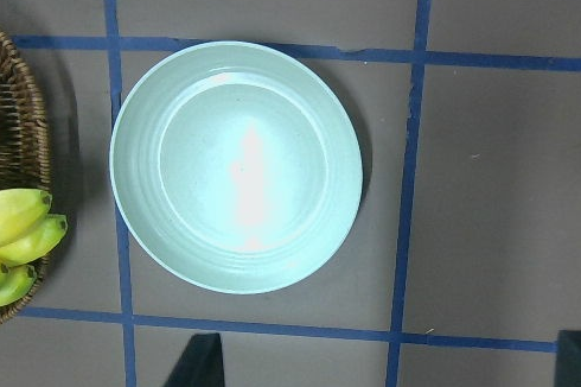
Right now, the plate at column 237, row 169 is 31.1 cm from the gripper tips.
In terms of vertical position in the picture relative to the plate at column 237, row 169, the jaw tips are further down.
